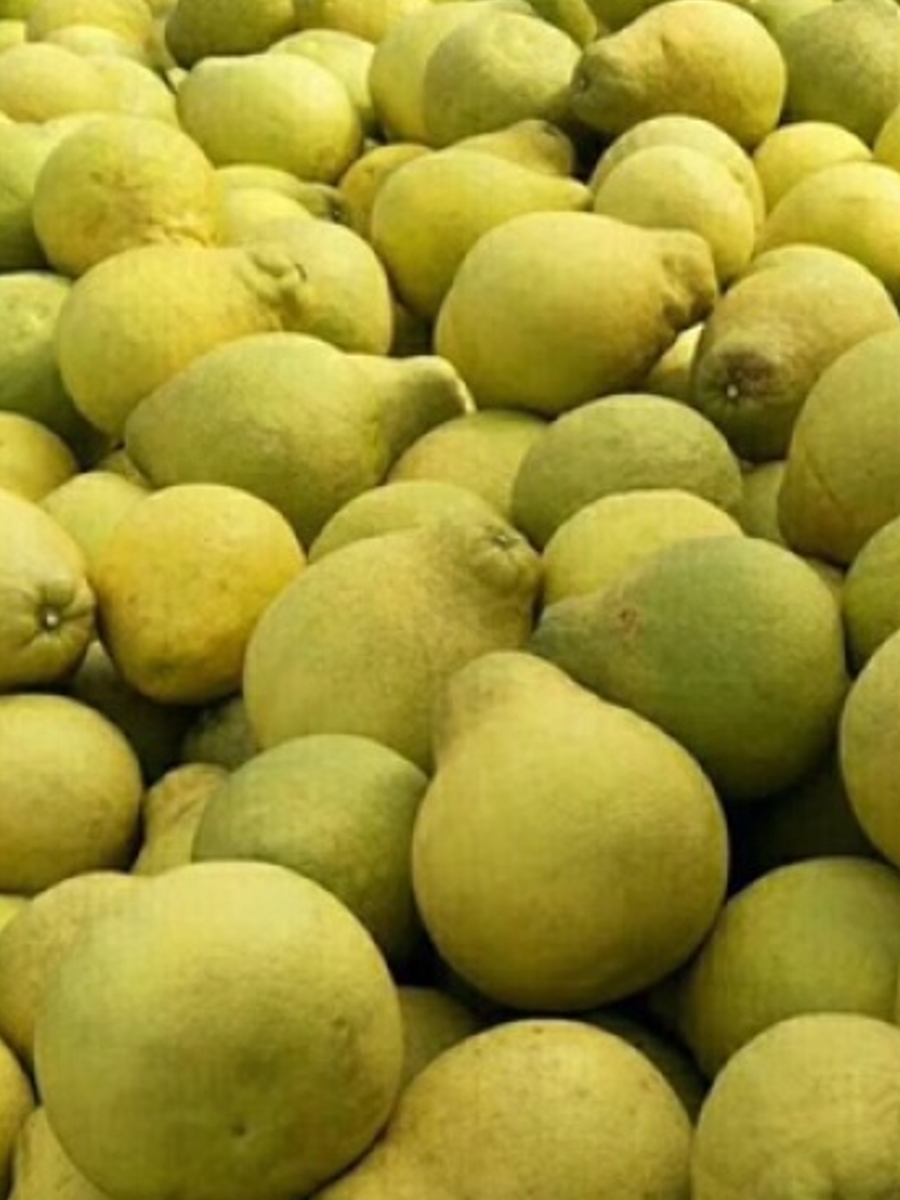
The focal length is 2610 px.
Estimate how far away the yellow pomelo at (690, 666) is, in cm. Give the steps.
Endpoints: (564, 601), (801, 784)
Actual span: about 24.7 cm
Apparent span = sqrt((801 - 564)^2 + (784 - 601)^2) = 299 px
Distance = focal length * actual span / apparent span = 2610 * 24.7 / 299 = 215.6 cm
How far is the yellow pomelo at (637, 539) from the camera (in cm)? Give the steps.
Endpoints: (542, 602), (730, 513)
Actual span: about 18.9 cm
Apparent span = sqrt((730 - 542)^2 + (602 - 513)^2) = 208 px
Distance = focal length * actual span / apparent span = 2610 * 18.9 / 208 = 237.2 cm
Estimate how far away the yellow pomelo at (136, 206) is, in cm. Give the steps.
Endpoints: (32, 198), (219, 196)
Actual span: about 21.1 cm
Apparent span = sqrt((219 - 32)^2 + (198 - 196)^2) = 187 px
Distance = focal length * actual span / apparent span = 2610 * 21.1 / 187 = 294.5 cm
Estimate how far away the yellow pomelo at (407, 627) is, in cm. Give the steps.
Endpoints: (251, 642), (528, 642)
Actual span: about 24.4 cm
Apparent span = 528 - 251 = 277 px
Distance = focal length * actual span / apparent span = 2610 * 24.4 / 277 = 229.9 cm
